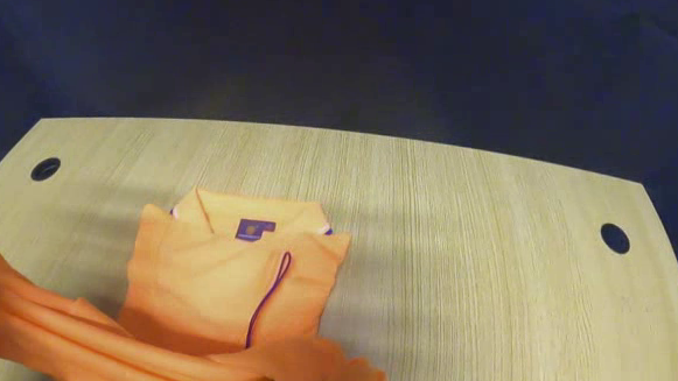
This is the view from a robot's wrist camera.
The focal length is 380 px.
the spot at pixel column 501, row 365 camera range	31 cm
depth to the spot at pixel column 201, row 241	38 cm
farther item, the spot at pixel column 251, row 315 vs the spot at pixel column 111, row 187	The spot at pixel column 111, row 187
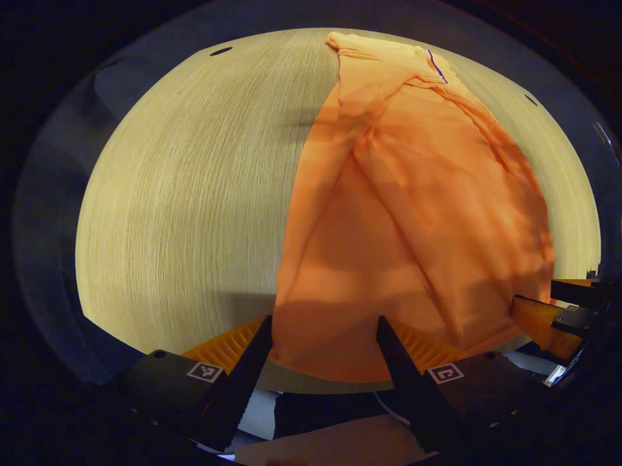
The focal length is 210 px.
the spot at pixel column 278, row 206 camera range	16 cm
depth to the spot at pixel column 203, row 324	15 cm
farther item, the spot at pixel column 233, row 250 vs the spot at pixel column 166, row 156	The spot at pixel column 166, row 156
